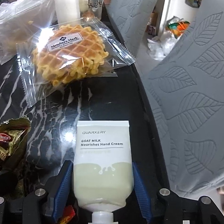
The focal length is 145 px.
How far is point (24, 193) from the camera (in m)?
0.113
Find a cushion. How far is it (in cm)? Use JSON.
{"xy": [223, 97], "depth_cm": 22.4}
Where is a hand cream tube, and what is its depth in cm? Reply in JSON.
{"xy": [103, 165], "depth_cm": 11.2}
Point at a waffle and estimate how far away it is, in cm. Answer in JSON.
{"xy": [70, 53], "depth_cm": 13.6}
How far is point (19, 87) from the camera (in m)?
0.182
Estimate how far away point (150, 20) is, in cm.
159.0
